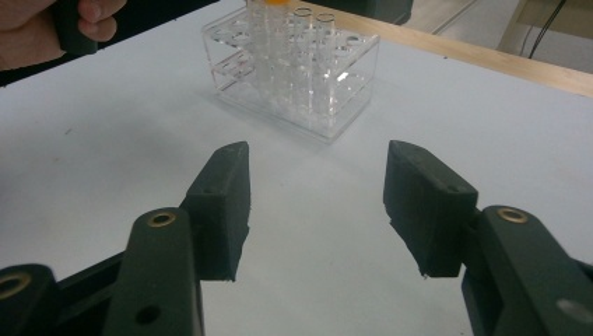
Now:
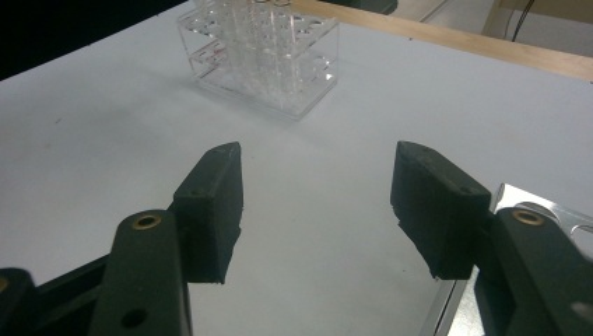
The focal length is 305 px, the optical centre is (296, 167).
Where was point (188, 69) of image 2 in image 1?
[209, 80]
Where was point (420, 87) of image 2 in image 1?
[459, 111]
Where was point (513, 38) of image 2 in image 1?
[530, 55]
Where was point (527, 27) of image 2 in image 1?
[543, 44]
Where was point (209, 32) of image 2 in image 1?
[237, 44]
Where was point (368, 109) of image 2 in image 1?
[405, 134]
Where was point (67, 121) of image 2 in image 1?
[79, 131]
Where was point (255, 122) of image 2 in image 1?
[282, 143]
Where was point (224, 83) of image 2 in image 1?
[248, 97]
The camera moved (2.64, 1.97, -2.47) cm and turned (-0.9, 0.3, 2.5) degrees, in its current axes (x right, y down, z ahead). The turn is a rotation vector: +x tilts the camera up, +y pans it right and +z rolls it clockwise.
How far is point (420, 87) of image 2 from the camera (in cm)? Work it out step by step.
Match in image 1: (459, 111)
Lens distortion: small
Corrected for the turn = (459, 111) rotated by (0.9, -0.3, -2.5) degrees = (455, 99)
Shift in x = 455 - 420 = 35 px
Pixels from centre = 455 - 296 = 159 px
Depth = (focal length × move right - pixels from centre × move ahead) / shift = (305 × 2.64 - 159 × (-2.47)) / 35 = (805.2 - (-392.73)) / 35 = 1197.93 / 35 = 34.2 cm
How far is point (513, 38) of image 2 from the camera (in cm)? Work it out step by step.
Match in image 1: (530, 55)
Lens distortion: small
Corrected for the turn = (530, 55) rotated by (0.9, -0.3, -2.5) degrees = (524, 40)
Shift in x = 524 - 513 = 11 px
Pixels from centre = 524 - 296 = 228 px
Depth = (focal length × move right - pixels from centre × move ahead) / shift = (305 × 2.64 - 228 × (-2.47)) / 11 = (805.2 - (-563.16)) / 11 = 1368.36 / 11 = 124.4 cm
